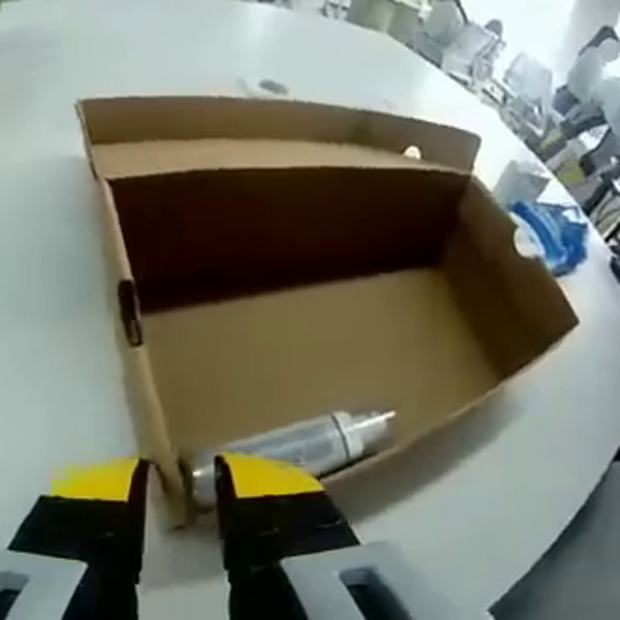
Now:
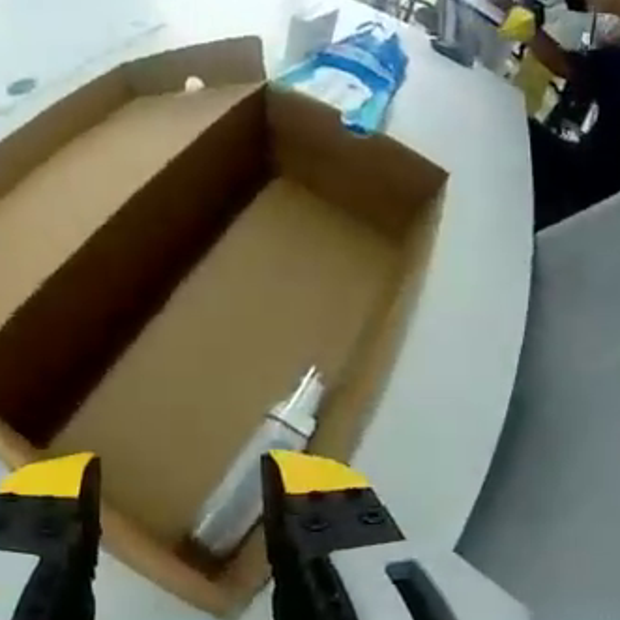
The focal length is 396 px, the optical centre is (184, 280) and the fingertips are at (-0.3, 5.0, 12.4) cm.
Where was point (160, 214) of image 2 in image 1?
[335, 206]
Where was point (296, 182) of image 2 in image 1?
[445, 278]
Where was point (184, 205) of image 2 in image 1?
[357, 219]
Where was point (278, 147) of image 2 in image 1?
[451, 239]
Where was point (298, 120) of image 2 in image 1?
[480, 220]
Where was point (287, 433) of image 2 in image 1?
[340, 441]
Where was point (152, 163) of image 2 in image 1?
[354, 160]
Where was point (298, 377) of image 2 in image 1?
[375, 410]
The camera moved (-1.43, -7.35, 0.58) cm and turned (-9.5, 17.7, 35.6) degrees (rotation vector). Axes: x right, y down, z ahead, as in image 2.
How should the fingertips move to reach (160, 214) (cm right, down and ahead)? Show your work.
Match in image 1: (335, 206)
Lens distortion: too large to triangulate
Depth by eye: about 23.5 cm
Right of the camera = (x - centre x) * depth / focal length = (160 - 184) * 23.5 / 396 = -1.4 cm
Down from the camera = (y - centre y) * depth / focal length = (214 - 280) * 23.5 / 396 = -3.9 cm
Offset = (right, down, depth) - fingertips = (-1.4, -3.9, 23.5) - (-0.3, 5.0, 12.4) = (-1.1, -8.9, 11.1) cm
Between the fingers? no
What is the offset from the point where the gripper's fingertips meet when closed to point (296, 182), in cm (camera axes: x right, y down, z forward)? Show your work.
Match in image 1: (445, 278)
Lens distortion: too large to triangulate
Depth by eye: about 32.3 cm
Right of the camera: about 9.7 cm
Down from the camera: about -8.4 cm
Offset = (right, down, depth) - fingertips = (9.7, -8.4, 32.3) - (-0.3, 5.0, 12.4) = (10.0, -13.4, 19.9) cm
Between the fingers? no
